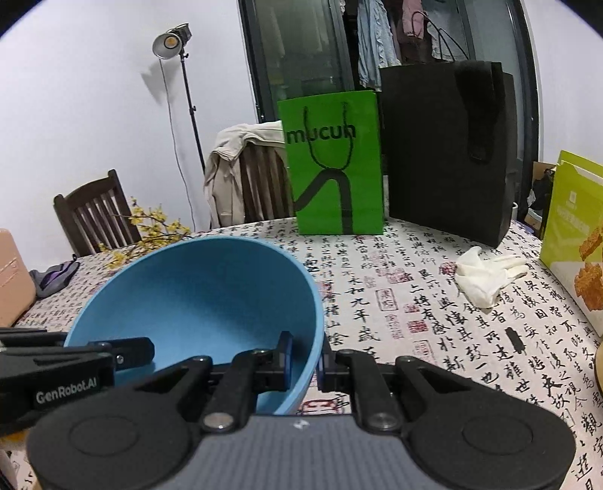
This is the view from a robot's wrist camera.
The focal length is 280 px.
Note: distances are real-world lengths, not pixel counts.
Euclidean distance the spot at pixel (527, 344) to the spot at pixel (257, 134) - 123 cm.
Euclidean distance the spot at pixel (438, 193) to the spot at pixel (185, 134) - 167 cm.
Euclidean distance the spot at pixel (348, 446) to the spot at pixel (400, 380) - 4 cm.
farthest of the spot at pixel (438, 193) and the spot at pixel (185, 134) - The spot at pixel (185, 134).
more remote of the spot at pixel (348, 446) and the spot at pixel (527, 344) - The spot at pixel (527, 344).
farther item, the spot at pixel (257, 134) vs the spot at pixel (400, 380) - The spot at pixel (257, 134).
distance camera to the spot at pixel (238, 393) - 7 cm.
